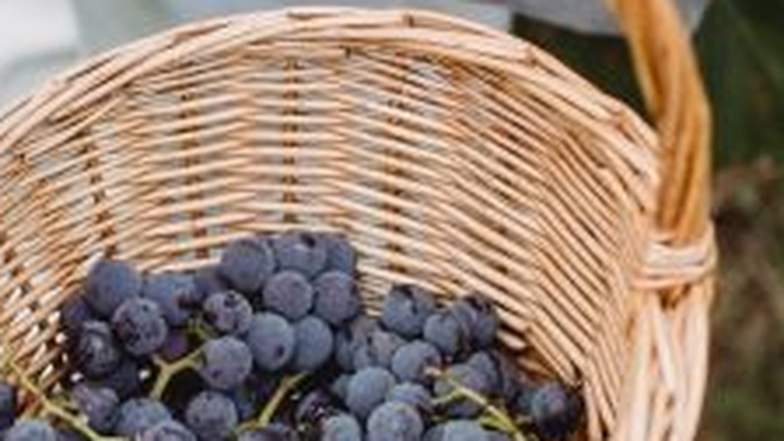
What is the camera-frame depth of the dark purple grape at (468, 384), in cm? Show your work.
Opposite edges: (475, 353), (475, 415)
Physical size parallel to the image plane ≈ 2.9 cm
Apparent size = 415 - 353 = 62 px
Focal length ≈ 2210 px
Depth = focal length · physical size / apparent size = 2210 · 2.9 / 62 = 103.4 cm
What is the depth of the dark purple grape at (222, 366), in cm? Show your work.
Opposite edges: (226, 335), (226, 391)
Physical size parallel to the image plane ≈ 2.6 cm
Apparent size = 391 - 335 = 56 px
Depth = focal length · physical size / apparent size = 2210 · 2.6 / 56 = 102.6 cm
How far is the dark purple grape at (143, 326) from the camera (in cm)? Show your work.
Opposite edges: (140, 296), (140, 358)
Physical size parallel to the image plane ≈ 2.9 cm
Apparent size = 358 - 296 = 62 px
Depth = focal length · physical size / apparent size = 2210 · 2.9 / 62 = 103.4 cm
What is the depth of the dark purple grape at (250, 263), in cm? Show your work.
Opposite edges: (217, 266), (275, 266)
Physical size parallel to the image plane ≈ 2.9 cm
Apparent size = 275 - 217 = 58 px
Depth = focal length · physical size / apparent size = 2210 · 2.9 / 58 = 110.5 cm
